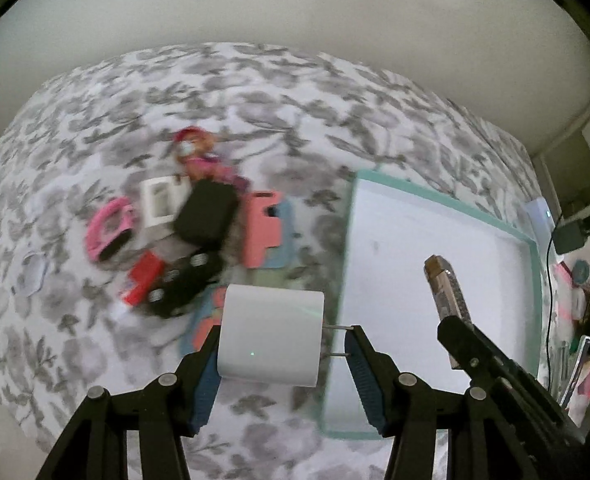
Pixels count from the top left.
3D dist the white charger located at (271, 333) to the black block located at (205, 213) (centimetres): 12.7
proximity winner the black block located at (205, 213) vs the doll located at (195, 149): black block
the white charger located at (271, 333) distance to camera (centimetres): 9.1
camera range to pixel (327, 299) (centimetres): 21.2
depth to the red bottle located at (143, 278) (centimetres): 18.3
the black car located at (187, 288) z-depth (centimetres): 18.3
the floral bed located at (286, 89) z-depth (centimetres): 30.2
